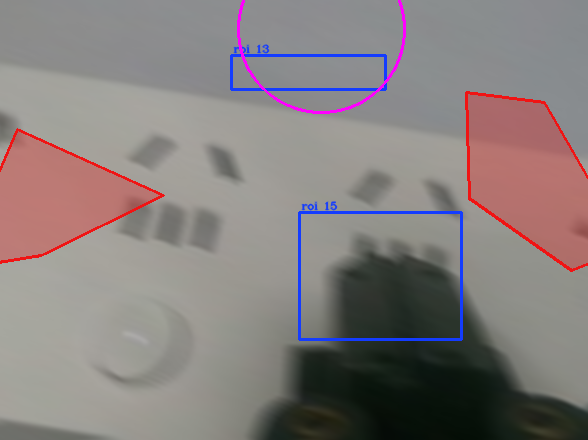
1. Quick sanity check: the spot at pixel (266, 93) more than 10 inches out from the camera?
No.
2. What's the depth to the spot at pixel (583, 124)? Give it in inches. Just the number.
6.8
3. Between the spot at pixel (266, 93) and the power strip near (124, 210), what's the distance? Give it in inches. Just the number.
2.5
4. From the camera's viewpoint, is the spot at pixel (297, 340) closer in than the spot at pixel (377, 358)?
No.
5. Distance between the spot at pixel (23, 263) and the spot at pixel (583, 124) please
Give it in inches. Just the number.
5.5
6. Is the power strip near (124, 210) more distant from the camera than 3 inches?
Yes.
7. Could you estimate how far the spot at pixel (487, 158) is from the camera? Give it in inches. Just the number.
5.1
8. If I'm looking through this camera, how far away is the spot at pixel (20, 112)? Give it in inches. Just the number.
5.2
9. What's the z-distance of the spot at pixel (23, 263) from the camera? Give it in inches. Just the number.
4.6
